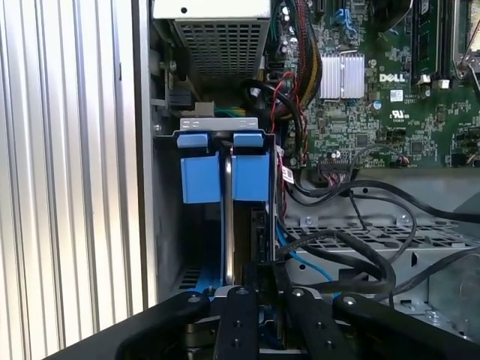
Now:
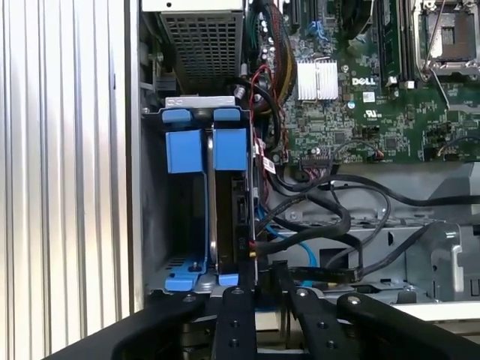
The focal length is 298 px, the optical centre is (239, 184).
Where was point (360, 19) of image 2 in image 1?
[397, 11]
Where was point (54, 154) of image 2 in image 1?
[59, 151]
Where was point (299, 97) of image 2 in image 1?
[321, 96]
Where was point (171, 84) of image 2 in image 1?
[185, 98]
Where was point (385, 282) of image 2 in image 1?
[406, 304]
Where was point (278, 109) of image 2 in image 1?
[300, 115]
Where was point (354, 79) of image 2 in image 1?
[382, 76]
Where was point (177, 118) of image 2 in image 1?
[193, 143]
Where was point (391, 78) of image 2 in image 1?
[423, 76]
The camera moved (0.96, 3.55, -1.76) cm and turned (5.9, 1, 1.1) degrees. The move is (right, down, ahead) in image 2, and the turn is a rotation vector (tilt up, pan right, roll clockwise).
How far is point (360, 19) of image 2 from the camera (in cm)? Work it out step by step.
Match in image 1: (397, 11)
Lens distortion: small
With the camera's turn undone = (397, 11) rotated by (-5.9, -1, -1.1) degrees = (380, 48)
Shift in y = 48 - 19 = 29 px
Pixels from centre = 48 - 184 = -136 px
Depth = (focal length · move down - pixels from centre · move ahead) / shift = (298 · 3.55 - (-136) · (-1.76)) / 29 = (1057.9 - 239.36) / 29 = 818.54 / 29 = 28.2 cm
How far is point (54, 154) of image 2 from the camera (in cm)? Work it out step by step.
Match in image 1: (59, 151)
Lens distortion: small
With the camera's turn undone = (59, 151) rotated by (-5.9, -1, -1.1) degrees = (53, 185)
Shift in y = 185 - 154 = 31 px
Pixels from centre = 185 - 184 = 1 px
Depth = (focal length · move down - pixels from centre · move ahead) / shift = (298 · 3.55 - 1 · (-1.76)) / 31 = (1057.9 - (-1.76)) / 31 = 1059.66 / 31 = 34.2 cm
